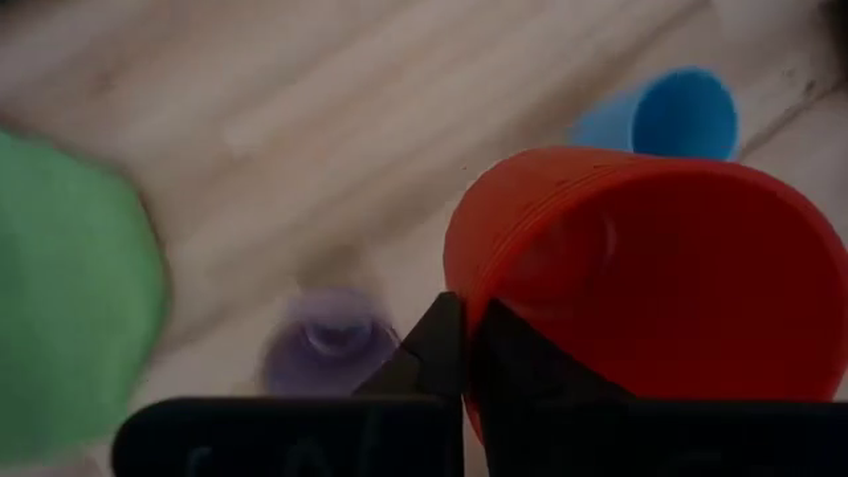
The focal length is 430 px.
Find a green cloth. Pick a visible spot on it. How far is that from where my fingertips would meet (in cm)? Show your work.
Where the fingertips would meet: at (466, 317), depth ≈ 11.0 cm
Green cloth: at (81, 259), depth ≈ 29.6 cm
Forward = object depth - fingertip depth = 29.6 - 11.0 = 18.6 cm
Right of the fingertips ≈ -25.1 cm
Down from the fingertips ≈ -0.7 cm
Total distance = sqrt(forward^2 + right^2 + down^2) = sqrt(18.6^2 + (-25.1)^2 + (-0.7)^2) = 31.2 cm
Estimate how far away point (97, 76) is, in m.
0.288
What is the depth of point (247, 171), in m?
0.316
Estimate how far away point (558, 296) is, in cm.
17.7
